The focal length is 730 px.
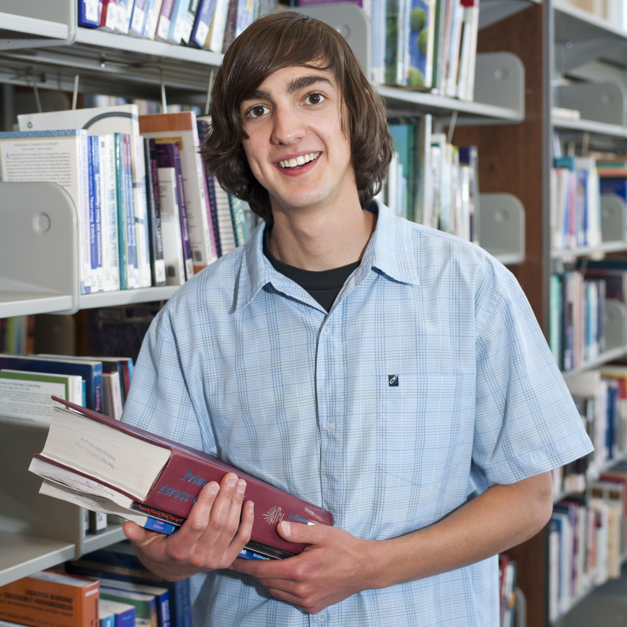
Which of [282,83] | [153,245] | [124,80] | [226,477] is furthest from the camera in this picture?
[124,80]

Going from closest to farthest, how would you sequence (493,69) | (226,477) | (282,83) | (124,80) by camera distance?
(226,477) < (282,83) < (124,80) < (493,69)

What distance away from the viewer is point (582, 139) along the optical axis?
3.34 m

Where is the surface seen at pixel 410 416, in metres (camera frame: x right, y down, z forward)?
(0.15, 0.16, 1.11)

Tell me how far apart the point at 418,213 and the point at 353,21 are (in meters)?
0.55

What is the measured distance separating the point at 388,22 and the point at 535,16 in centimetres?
75

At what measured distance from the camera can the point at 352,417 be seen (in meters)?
1.10

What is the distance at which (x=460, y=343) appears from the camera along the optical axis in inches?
44.1

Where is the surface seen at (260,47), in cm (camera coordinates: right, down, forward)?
(-9, -43, 117)

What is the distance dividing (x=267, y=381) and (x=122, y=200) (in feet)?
1.58

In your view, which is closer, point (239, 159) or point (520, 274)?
point (239, 159)

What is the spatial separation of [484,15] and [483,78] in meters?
0.23

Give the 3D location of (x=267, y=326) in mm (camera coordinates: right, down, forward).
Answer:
(-75, 21, 1180)

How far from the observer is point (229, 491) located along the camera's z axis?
0.95 metres

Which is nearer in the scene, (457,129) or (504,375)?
(504,375)

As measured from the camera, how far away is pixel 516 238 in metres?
2.38

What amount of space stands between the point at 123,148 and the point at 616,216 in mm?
2323

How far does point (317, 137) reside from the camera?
1.19m

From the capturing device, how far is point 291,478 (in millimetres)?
1133

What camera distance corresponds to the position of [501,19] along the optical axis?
2449mm

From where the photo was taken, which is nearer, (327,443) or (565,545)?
(327,443)

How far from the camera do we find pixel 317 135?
1.19 metres

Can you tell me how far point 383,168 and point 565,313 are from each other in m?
1.53
